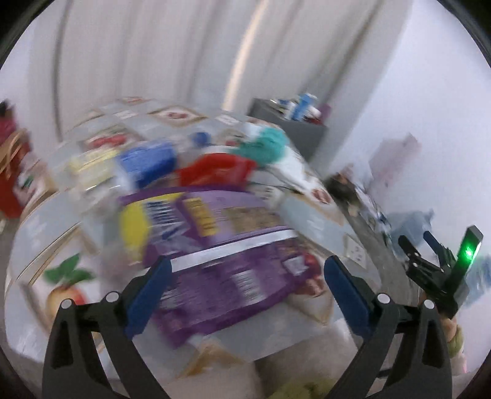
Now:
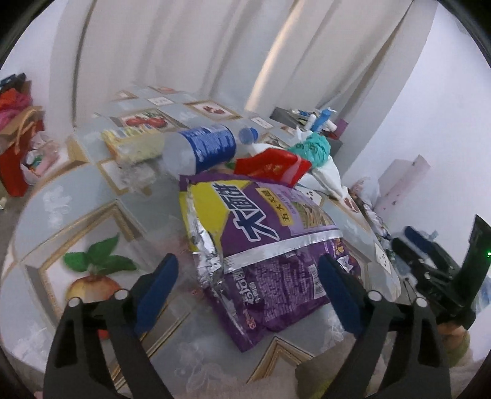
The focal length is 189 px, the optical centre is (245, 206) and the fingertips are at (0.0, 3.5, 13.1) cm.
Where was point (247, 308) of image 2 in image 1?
[171, 312]
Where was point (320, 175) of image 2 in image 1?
[275, 171]
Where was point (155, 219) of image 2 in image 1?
[108, 236]
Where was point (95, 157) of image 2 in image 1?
[62, 186]
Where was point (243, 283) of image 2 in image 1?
[167, 290]
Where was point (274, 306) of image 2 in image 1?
[199, 311]
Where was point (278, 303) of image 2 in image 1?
[202, 309]
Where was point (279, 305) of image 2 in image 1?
[204, 311]
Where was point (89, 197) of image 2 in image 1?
[60, 222]
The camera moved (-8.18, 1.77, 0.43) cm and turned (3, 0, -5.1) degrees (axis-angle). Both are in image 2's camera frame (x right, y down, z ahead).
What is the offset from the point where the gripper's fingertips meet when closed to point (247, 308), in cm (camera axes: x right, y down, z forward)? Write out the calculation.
Match in image 1: (171, 312)
Lens distortion: too large to triangulate
Estimated depth ~ 13.6 cm
Right of the camera ~ 0.2 cm
Down from the camera ~ 8.1 cm
From the fingertips = (right, down, depth) - fingertips = (0.2, 8.1, 13.6) - (0.0, 3.5, 13.1) = (0.2, 4.6, 0.5) cm
If I closed now, would that point be between the fingertips? no
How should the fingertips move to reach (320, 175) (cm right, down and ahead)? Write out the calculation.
Match in image 1: (275, 171)
Lens distortion: too large to triangulate
Estimated depth ~ 33.2 cm
Right of the camera ~ 14.0 cm
Down from the camera ~ -5.9 cm
From the fingertips = (right, down, depth) - fingertips = (14.0, -5.9, 33.2) - (0.0, 3.5, 13.1) = (14.0, -9.4, 20.1) cm
If I closed now, would that point be between the fingertips? no
